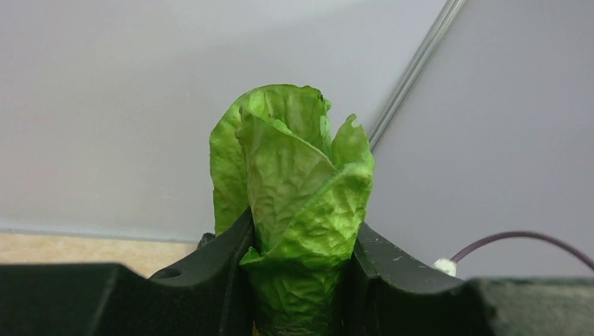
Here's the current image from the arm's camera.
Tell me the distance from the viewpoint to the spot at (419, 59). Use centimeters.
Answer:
92.0
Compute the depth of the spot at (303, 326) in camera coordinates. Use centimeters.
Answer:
9.6
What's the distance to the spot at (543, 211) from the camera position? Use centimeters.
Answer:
65.8
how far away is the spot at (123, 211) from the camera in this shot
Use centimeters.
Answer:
66.6
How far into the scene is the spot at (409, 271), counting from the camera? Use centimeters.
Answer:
7.4
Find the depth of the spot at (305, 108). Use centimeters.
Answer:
11.5
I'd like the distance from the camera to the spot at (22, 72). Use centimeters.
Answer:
47.7
